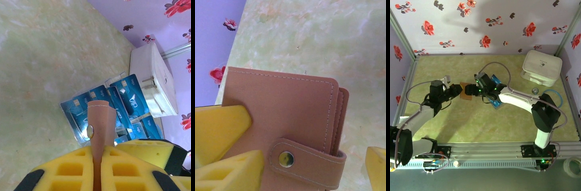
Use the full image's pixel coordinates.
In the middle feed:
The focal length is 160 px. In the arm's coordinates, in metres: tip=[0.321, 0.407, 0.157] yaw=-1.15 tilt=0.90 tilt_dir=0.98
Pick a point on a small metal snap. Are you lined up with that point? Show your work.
Small metal snap: pixel (286, 159)
Going straight down, the gripper lands at: (316, 155)
Error right in the image ≈ -0.017 m
Error up in the image ≈ -0.002 m
Image right, in the arm's axes = (cos(yaw), sin(yaw)) = (cos(-1.15), sin(-1.15)) = (0.408, -0.913)
Image up, in the arm's axes = (-sin(yaw), cos(yaw)) = (0.913, 0.408)
Move = error right × image right + error up × image up = -0.017 × (0.408, -0.913) + (-0.002) × (0.913, 0.408) = (-0.009, 0.015) m
Target = tip + move = (0.321, 0.407) + (-0.009, 0.015) = (0.312, 0.422) m
Length of the move = √((-0.009)² + 0.015²) = 0.017 m
Lined up (within 0.02 m)? 0.017 < 0.02, so yes
